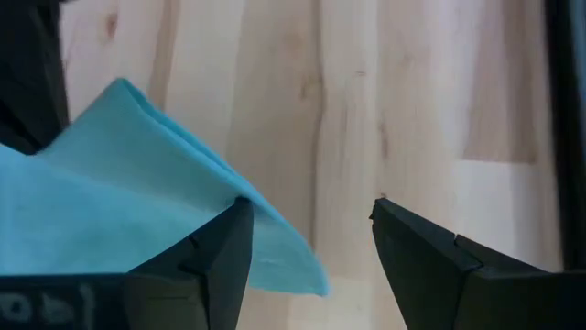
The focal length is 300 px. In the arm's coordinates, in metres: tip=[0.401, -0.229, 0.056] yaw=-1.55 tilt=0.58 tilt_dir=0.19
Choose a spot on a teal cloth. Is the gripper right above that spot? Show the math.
Teal cloth: at (126, 184)
Going straight down, the gripper lands at: (323, 220)
Offset right in the picture: about -0.078 m
Offset up in the picture: about 0.012 m
Picture right, in the arm's axes = (cos(yaw), sin(yaw)) = (cos(-1.55), sin(-1.55)) = (0.021, -1.000)
Picture up, in the arm's axes = (-sin(yaw), cos(yaw)) = (1.000, 0.021)
Move = offset right * picture right + offset up * picture up = -0.078 * (0.021, -1.000) + 0.012 * (1.000, 0.021) = (0.010, 0.078) m
Goal = tip + move = (0.401, -0.229) + (0.010, 0.078) = (0.411, -0.151) m
Length of the move = sqrt(0.010^2 + 0.078^2) = 0.079 m
Lined up (within 0.02 m)? 0.079 >= 0.02, so no
